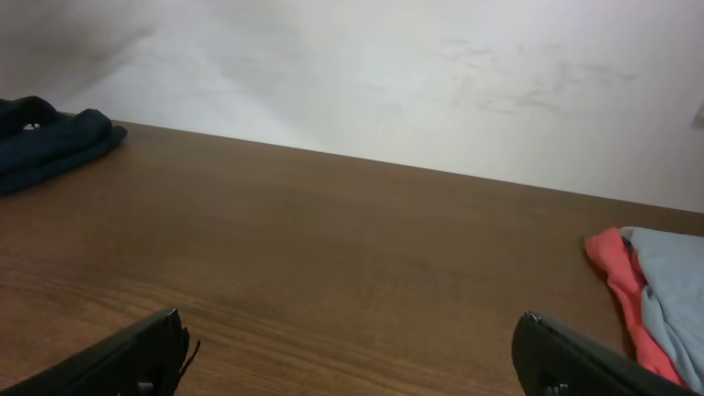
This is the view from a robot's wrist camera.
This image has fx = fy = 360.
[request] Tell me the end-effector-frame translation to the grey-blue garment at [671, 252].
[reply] 344 millimetres to the right, 140 millimetres down and 250 millimetres forward
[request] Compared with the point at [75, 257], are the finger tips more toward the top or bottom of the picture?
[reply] bottom
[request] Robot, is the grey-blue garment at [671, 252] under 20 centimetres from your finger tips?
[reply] no
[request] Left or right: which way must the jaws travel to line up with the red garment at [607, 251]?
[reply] right
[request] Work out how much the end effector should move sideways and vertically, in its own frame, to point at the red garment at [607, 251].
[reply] 287 millimetres to the right and 148 millimetres down
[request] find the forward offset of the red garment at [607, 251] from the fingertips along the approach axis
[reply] 264 millimetres
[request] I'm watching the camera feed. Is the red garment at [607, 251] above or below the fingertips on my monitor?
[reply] above
